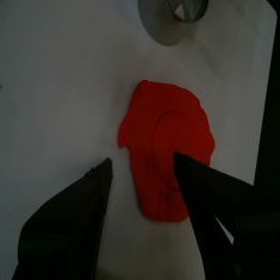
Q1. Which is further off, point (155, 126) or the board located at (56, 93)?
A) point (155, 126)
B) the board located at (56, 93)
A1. A

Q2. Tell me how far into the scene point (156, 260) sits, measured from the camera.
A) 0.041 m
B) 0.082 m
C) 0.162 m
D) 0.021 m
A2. C

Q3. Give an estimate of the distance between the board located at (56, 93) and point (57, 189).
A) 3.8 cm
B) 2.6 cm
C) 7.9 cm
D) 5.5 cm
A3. D

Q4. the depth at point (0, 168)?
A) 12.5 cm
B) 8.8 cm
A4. A

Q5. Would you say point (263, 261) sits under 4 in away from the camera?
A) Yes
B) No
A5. A

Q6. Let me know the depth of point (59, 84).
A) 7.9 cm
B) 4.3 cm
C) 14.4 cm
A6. C

